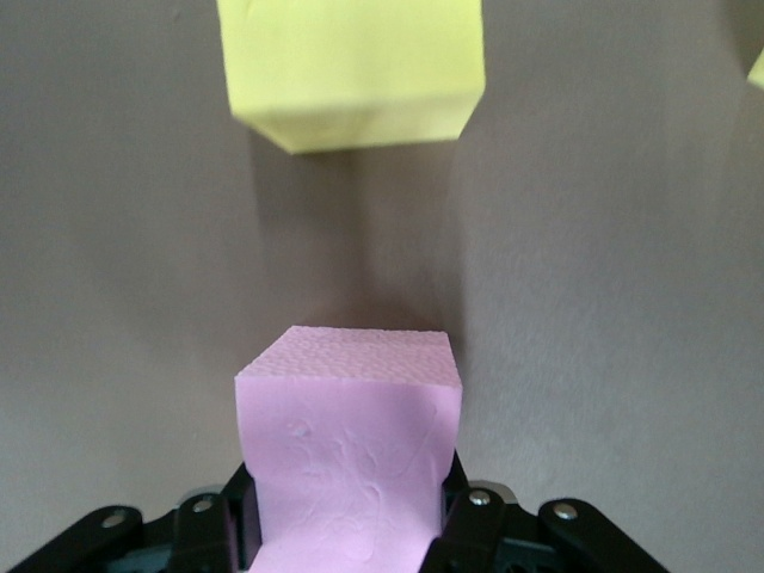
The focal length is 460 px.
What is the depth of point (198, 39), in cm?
16.4
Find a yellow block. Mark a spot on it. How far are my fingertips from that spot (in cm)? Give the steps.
Where the fingertips would meet: pixel (354, 456), depth ≈ 16.4 cm
Yellow block: pixel (349, 71), depth ≈ 10.7 cm
Ahead = object depth - fingertip depth = 10.7 - 16.4 = -5.7 cm
Right of the fingertips ≈ 0.2 cm
Down from the fingertips ≈ -11.0 cm
Distance = √(ahead² + right² + down²) = √((-5.7)² + 0.2² + (-11.0)²) = 12.4 cm
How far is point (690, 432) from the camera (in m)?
0.176
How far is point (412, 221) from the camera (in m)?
0.168
